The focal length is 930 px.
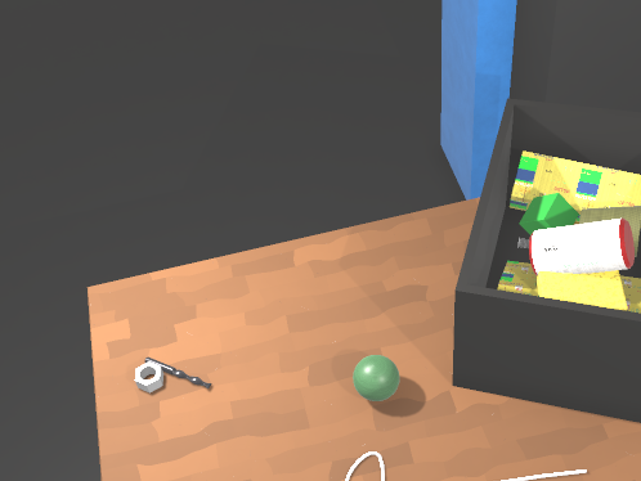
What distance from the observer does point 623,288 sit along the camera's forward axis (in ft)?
4.13

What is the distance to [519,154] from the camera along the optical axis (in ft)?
4.86

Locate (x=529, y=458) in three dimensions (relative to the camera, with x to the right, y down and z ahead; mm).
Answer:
(283, 296, 1258)

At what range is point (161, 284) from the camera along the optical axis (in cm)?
153.1

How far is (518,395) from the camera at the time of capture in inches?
51.83

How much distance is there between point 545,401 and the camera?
1309 mm

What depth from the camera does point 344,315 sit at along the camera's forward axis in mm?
1452

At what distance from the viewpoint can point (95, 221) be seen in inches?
107.46

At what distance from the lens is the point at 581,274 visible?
1235mm

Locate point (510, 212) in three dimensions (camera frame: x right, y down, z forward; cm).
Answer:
(31.4, -4.5, 156.0)

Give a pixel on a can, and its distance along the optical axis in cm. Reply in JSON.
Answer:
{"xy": [583, 247], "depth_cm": 120.9}

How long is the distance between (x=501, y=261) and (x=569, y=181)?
0.573ft

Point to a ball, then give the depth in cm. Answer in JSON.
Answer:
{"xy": [376, 377], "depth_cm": 129.6}

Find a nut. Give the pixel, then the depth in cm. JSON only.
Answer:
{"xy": [152, 382], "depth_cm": 137.5}

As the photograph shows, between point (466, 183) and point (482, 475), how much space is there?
143.8cm
